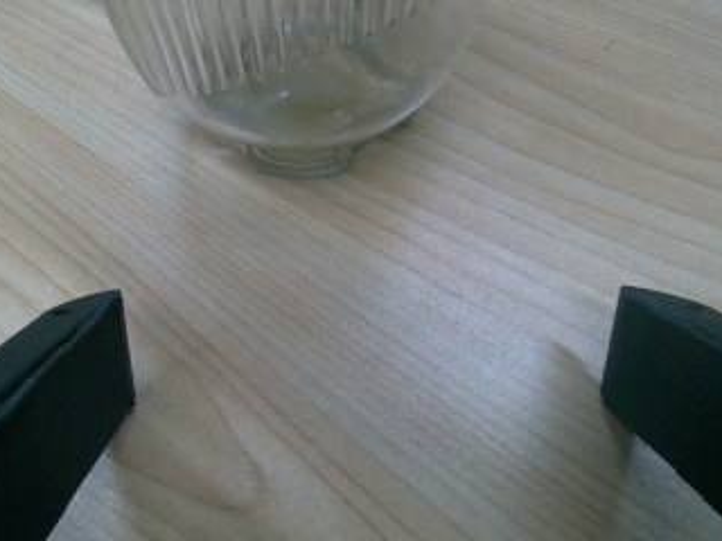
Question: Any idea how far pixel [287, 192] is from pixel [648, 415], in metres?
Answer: They're about 0.083 m apart.

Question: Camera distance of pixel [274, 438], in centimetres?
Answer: About 9.1 cm.

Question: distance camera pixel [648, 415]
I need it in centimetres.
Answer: It's roughly 7.9 cm from the lens.

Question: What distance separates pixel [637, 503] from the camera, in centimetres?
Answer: It's about 9.1 cm away.

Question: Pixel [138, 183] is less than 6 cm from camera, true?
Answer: no

